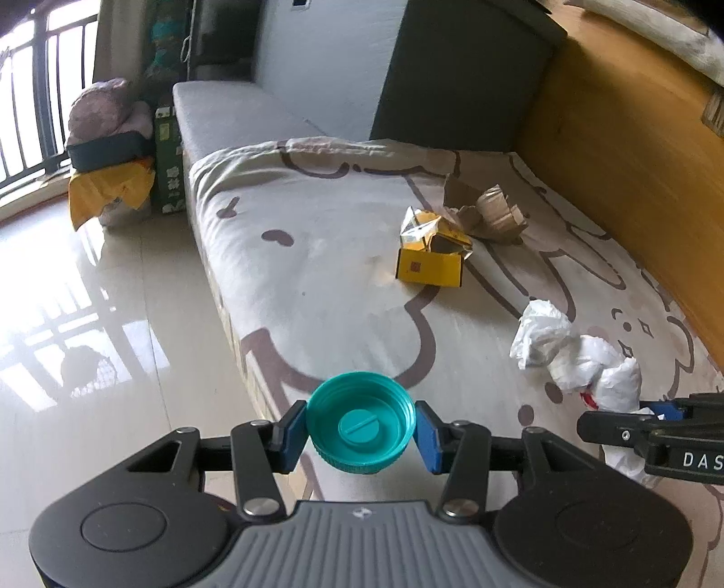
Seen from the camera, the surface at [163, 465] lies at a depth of 3.1 inches.
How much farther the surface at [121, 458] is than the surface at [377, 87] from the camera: 8.2 inches.
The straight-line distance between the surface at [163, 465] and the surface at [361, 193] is 13.7 inches.
